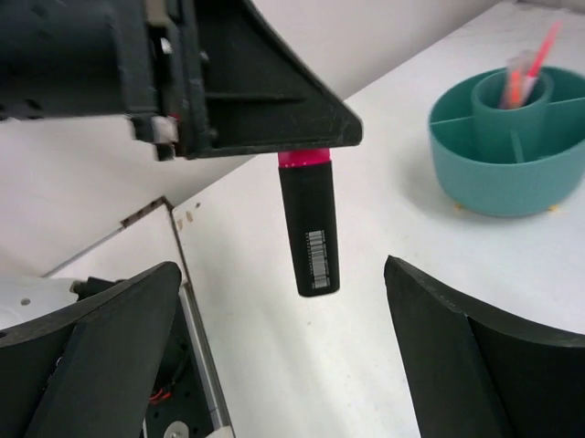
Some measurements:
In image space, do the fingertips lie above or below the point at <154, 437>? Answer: above
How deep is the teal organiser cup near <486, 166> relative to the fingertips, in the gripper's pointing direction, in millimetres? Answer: approx. 159 mm
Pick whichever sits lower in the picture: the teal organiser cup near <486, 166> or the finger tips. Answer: the finger tips
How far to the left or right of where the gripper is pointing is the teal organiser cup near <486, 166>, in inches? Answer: right by 6.9 in
